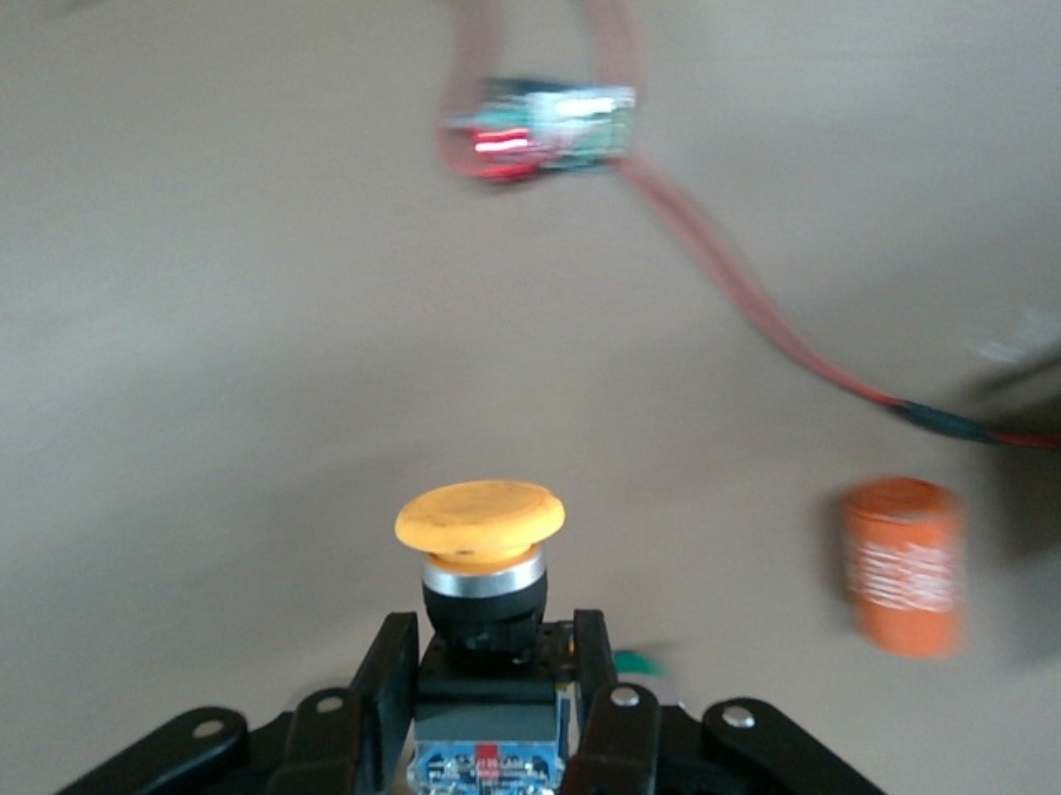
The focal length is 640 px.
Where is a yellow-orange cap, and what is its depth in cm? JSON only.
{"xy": [481, 522], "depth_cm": 14.2}
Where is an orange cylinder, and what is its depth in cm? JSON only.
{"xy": [904, 522], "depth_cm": 29.9}
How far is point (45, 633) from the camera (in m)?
0.320
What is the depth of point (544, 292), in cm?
29.8
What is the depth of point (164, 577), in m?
0.318
